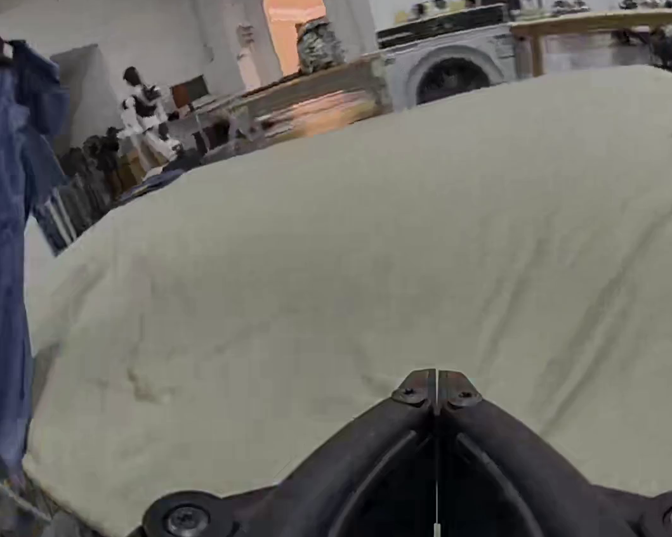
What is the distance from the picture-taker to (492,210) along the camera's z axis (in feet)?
1.32

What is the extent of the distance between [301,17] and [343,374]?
275.44 inches

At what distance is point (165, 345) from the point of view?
444mm

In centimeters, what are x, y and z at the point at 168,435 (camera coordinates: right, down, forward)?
(-17.2, 16.4, 31.9)

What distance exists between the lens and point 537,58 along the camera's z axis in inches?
49.36

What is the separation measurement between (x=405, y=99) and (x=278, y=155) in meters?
0.77

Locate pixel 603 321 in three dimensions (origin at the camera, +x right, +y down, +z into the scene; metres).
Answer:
(0.197, 0.048, 0.219)

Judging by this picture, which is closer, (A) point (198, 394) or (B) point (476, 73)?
(A) point (198, 394)

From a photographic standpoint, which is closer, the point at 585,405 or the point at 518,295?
the point at 585,405

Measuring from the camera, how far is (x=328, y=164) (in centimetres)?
79.9

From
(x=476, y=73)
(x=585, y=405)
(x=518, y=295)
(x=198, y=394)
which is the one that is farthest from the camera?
(x=476, y=73)

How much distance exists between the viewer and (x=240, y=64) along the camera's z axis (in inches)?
223.50

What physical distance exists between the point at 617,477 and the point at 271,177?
86.5 centimetres

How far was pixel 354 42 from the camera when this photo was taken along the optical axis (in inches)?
219.42

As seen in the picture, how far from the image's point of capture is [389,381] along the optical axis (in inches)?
10.91

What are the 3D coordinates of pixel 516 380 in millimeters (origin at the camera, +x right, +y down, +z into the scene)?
(121, 83, 225)

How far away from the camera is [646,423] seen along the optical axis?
14.9 cm

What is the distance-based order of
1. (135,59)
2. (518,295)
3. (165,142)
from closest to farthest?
(518,295) → (165,142) → (135,59)

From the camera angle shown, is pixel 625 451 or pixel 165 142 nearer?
pixel 625 451

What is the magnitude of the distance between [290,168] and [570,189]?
67.1cm

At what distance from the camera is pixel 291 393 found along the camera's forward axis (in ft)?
1.01

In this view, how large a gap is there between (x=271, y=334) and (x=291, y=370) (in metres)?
0.07

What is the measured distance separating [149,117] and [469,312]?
4.38 m
